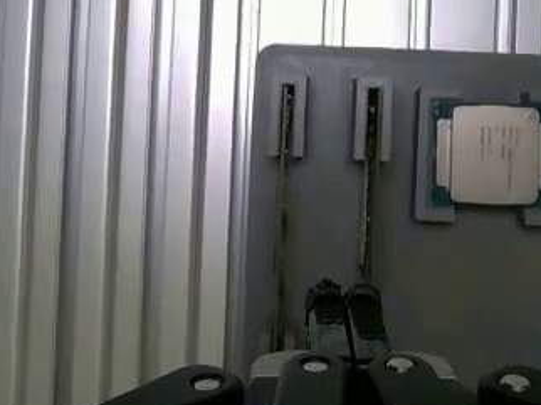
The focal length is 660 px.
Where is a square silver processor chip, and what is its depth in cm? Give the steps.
Location: (493, 136)
Opposite edges: (494, 106), (494, 204)
Size in the image = 204 - 106 = 98 px
Real size: about 4.1 cm
Depth = focal length * real size / size in the image = 660 * 4.1 / 98 = 27.6 cm
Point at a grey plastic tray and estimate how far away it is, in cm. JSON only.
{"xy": [496, 288], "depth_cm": 29.2}
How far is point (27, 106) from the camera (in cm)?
31.2
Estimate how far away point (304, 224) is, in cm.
29.6
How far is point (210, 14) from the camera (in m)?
0.311
